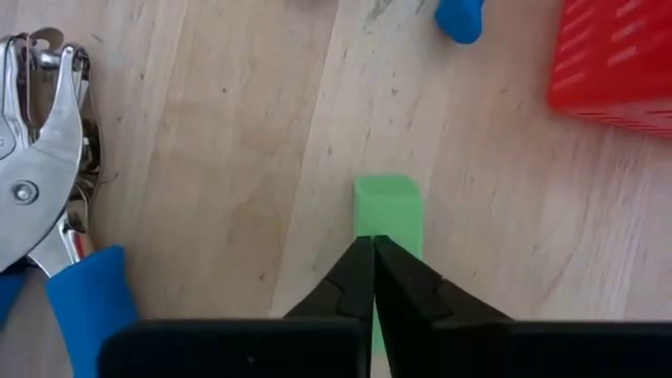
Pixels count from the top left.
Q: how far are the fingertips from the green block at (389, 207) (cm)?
1.8 cm.
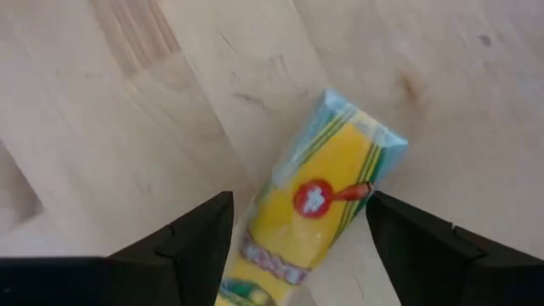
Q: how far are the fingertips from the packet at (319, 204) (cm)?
1.9 cm.
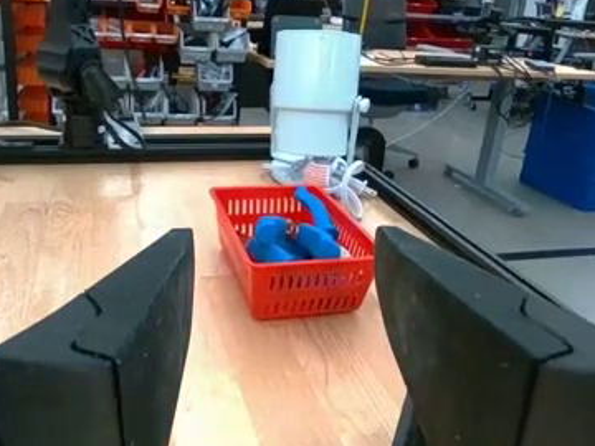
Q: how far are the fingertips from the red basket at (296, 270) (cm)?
29.7 cm.
